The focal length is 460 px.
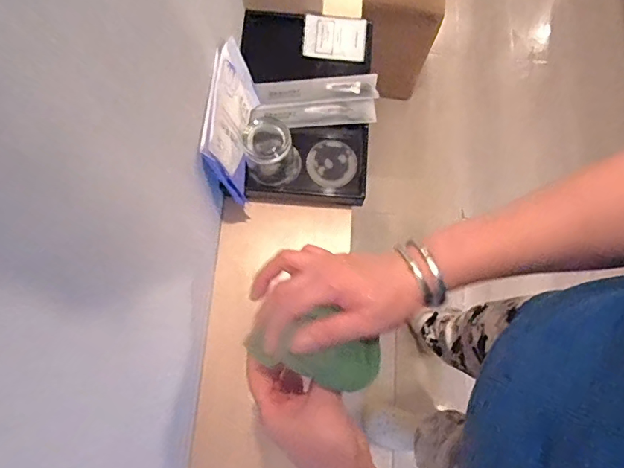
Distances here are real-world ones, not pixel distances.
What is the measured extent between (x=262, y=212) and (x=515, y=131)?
1.08 m

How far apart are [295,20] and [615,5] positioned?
107.4 cm

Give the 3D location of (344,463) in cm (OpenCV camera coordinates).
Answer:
(2.4, 17.0, 34.0)

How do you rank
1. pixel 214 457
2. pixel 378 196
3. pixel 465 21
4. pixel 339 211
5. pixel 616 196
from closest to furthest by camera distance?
pixel 616 196 < pixel 214 457 < pixel 339 211 < pixel 378 196 < pixel 465 21

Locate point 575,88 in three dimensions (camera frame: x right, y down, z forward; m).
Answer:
(0.808, -0.447, 1.365)

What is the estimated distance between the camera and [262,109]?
2.323 ft

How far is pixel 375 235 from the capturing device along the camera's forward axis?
1.30 metres

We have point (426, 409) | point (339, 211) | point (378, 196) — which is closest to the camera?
point (339, 211)

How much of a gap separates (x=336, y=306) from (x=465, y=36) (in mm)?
1348

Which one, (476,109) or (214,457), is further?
(476,109)

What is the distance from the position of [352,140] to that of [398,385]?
2.355 feet

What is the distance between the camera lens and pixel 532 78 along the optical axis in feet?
4.61

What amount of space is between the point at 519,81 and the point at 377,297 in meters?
1.34

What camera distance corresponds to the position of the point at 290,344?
338 millimetres

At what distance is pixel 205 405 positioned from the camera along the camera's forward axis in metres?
0.62

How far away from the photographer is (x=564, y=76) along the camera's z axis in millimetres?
1372

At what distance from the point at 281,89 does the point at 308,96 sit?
44 millimetres

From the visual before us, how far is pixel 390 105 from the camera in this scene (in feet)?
4.80

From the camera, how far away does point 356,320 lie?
339 mm

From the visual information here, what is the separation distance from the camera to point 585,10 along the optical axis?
1319mm

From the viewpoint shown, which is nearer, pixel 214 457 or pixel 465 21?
pixel 214 457

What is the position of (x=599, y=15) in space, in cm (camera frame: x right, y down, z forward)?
(83.5, -63.5, 129.0)

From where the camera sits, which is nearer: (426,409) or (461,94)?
(426,409)
